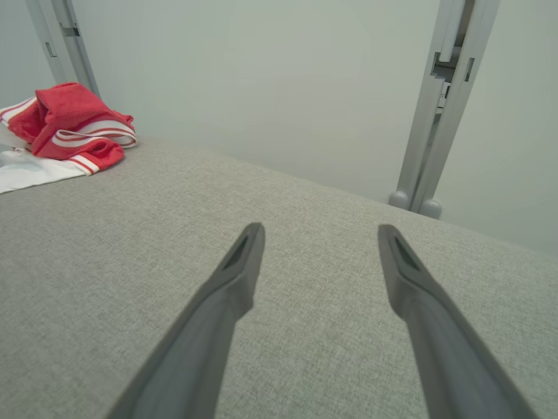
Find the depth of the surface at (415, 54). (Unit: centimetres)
45.3

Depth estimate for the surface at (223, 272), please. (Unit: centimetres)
8.5

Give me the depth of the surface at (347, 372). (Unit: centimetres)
15.9

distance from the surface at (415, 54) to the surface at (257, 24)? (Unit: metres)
0.320

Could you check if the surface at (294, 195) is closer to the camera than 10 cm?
no

